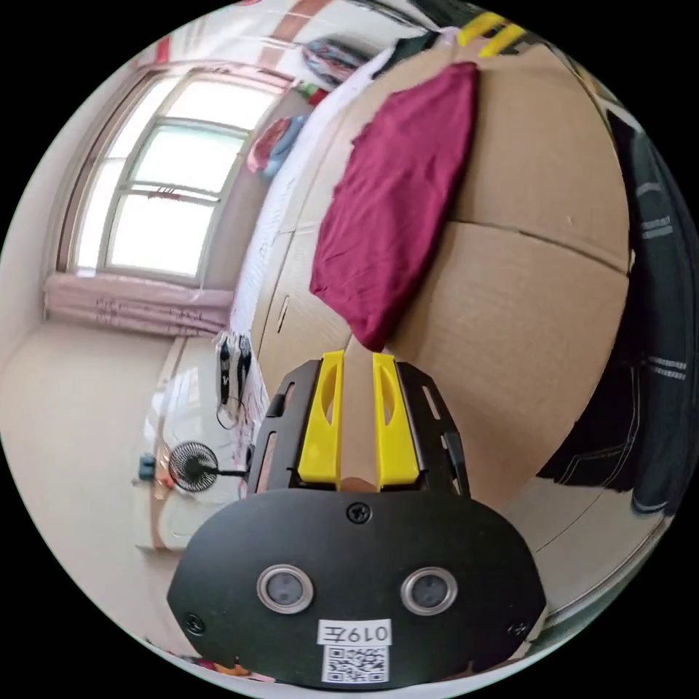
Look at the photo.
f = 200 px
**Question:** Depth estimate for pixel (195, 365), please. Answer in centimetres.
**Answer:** 266.2 cm

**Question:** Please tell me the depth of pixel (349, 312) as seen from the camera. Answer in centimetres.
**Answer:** 43.4 cm

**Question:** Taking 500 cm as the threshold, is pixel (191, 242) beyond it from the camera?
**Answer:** no

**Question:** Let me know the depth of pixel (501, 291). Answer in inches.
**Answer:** 9.6 in

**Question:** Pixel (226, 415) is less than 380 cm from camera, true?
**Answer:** yes

